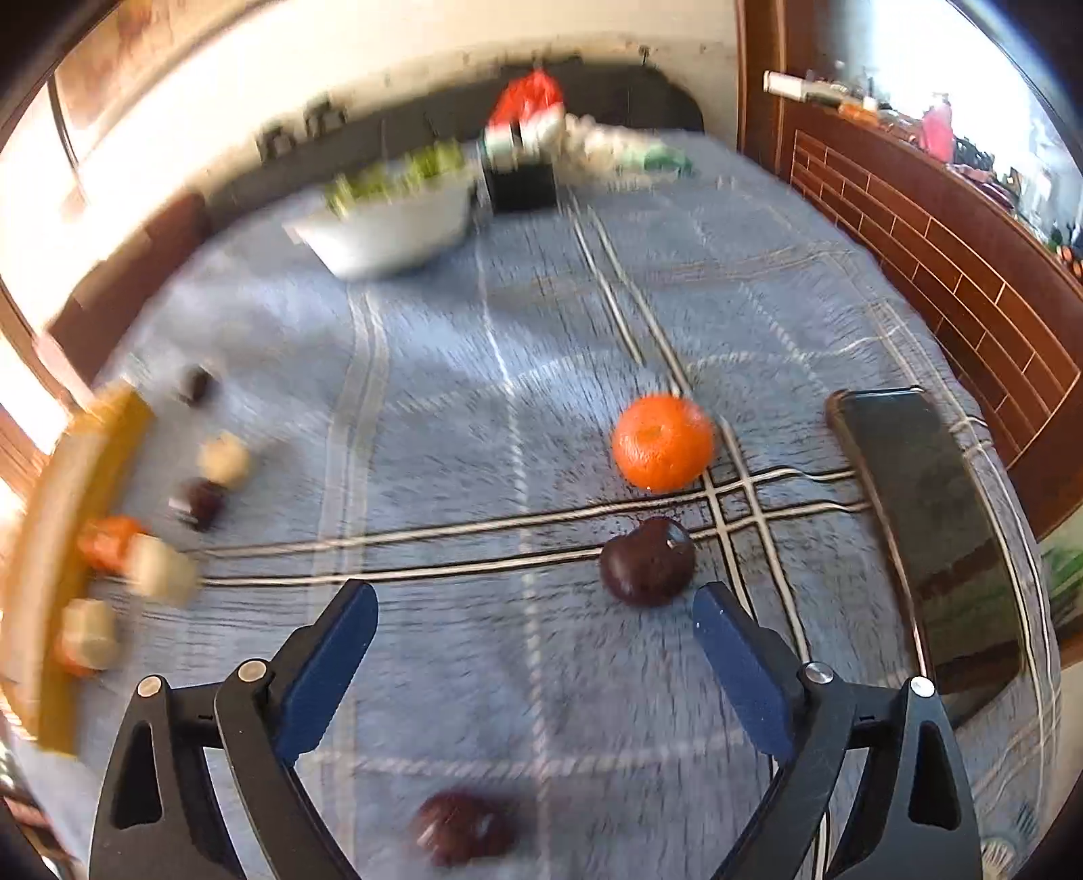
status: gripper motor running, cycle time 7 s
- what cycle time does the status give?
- 7 s
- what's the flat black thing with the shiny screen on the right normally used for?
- calls, messages and apps
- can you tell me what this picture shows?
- a two-fingered gripper over a table with a blue-grey checked cloth, with fruit scattered around, a phone on the right and a white bowl of something green further back.
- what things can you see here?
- orange fruit, dark round fruits, a phone, a white bowl, a checked cloth, gripper fingers
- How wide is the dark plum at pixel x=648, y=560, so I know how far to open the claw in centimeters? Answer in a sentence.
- The real-world width of the dark plum at pixel x=648, y=560 is close to 3.1cm.
